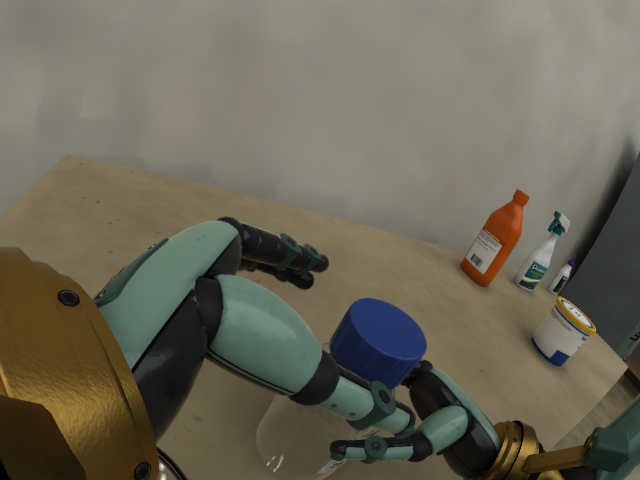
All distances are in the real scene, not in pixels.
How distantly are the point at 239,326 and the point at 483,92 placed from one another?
34.68 inches

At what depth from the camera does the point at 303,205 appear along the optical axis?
73.4 cm

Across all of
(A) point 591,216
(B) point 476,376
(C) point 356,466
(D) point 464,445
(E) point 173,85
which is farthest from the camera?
(A) point 591,216

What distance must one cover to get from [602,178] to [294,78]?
154.8 cm

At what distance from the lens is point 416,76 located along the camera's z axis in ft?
2.102

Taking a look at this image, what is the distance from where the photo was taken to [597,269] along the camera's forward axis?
1.171 metres

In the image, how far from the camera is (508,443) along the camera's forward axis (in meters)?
0.153

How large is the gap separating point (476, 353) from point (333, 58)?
601 millimetres

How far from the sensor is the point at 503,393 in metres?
0.370

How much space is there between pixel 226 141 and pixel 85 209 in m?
0.321

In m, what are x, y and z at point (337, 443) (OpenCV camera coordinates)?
(0.010, 0.112, 0.152)

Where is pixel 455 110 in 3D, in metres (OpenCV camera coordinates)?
(0.343, -0.328, 0.716)

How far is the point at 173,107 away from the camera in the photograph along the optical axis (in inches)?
20.90

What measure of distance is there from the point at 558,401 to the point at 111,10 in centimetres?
104.9

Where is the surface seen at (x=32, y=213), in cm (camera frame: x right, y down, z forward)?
(-36.7, -3.4, 29.1)

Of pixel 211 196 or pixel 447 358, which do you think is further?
pixel 211 196

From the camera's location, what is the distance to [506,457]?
0.475 ft

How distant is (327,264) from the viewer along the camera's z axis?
182mm

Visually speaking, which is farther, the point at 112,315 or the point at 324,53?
the point at 324,53

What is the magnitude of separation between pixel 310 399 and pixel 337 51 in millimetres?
643

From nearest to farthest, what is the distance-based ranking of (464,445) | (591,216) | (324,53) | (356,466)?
1. (464,445)
2. (356,466)
3. (324,53)
4. (591,216)

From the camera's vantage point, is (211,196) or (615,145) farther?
(615,145)

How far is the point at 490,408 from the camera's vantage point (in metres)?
0.334
